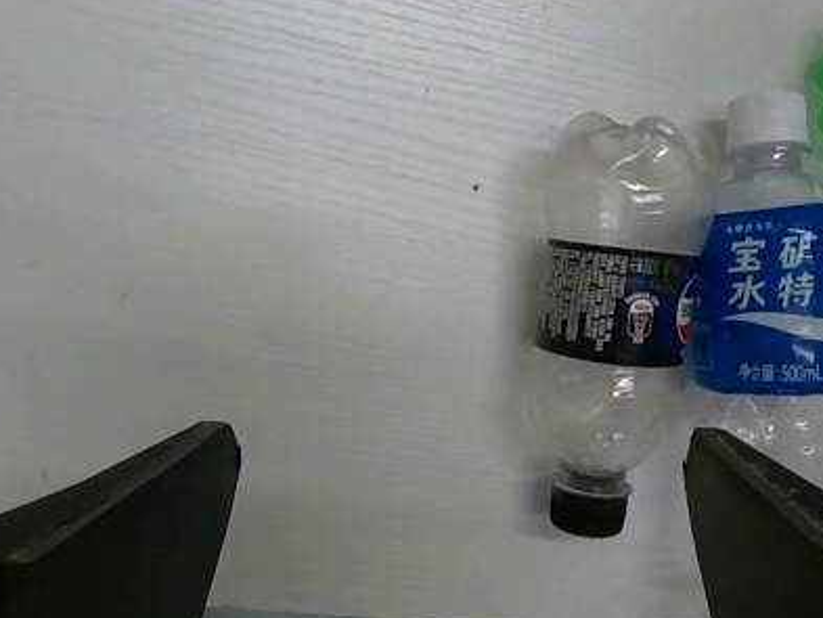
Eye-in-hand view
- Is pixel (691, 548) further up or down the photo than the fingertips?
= down
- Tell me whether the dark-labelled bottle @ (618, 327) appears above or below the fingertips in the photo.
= above
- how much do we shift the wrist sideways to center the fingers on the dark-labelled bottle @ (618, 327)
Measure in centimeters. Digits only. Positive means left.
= -5
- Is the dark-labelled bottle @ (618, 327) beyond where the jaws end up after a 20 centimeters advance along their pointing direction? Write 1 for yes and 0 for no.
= 0
